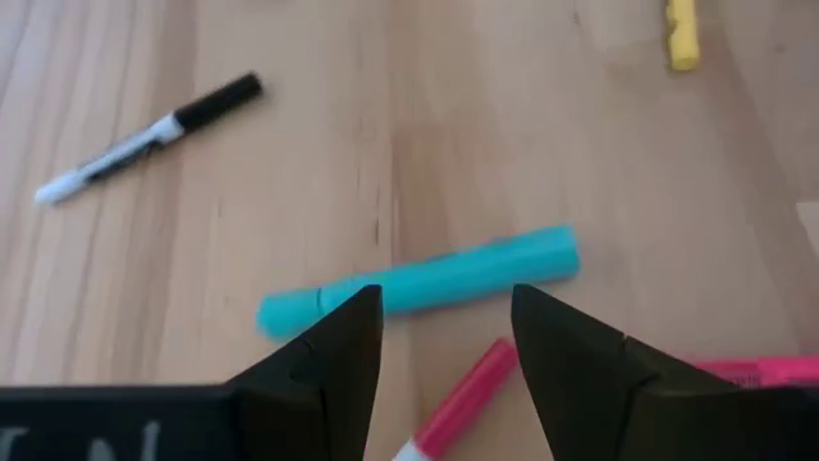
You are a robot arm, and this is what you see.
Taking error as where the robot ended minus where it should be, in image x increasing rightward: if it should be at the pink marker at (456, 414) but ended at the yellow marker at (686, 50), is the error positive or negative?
positive
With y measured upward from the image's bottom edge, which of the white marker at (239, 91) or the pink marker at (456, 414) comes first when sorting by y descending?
the white marker
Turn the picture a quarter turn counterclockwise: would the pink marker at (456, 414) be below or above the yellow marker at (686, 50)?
below
